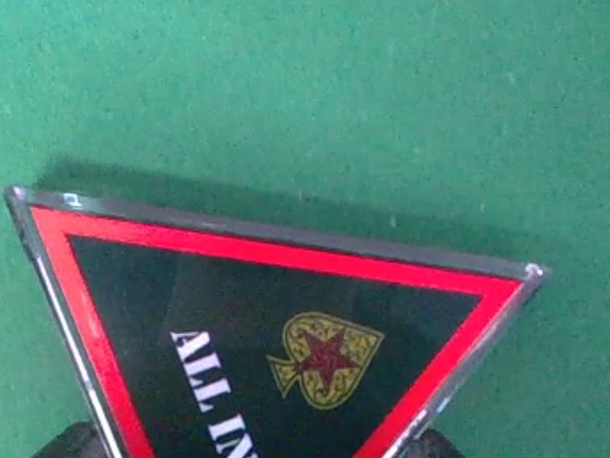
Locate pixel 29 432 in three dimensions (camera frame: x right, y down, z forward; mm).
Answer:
(-38, 28, 93)

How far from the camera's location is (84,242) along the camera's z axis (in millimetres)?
82

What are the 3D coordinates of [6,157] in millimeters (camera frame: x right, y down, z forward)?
(-40, -10, 91)

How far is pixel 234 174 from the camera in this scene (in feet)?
0.306

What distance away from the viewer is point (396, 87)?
9.4cm

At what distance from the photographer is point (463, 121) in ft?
0.312

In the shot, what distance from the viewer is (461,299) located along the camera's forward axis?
0.088 meters

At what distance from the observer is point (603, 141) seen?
0.316ft

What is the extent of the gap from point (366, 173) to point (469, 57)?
0.021m

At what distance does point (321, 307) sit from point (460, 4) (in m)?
0.045

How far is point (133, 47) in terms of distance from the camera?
0.091 meters

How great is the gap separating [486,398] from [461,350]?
12mm

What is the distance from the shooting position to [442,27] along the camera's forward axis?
0.308ft

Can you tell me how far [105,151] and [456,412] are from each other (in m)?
0.059

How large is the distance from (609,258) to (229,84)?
5.7 centimetres

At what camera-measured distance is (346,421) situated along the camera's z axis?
8.7 cm

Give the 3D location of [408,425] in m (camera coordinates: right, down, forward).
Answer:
(0.013, 0.025, 0.088)

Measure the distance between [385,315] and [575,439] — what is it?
34 millimetres
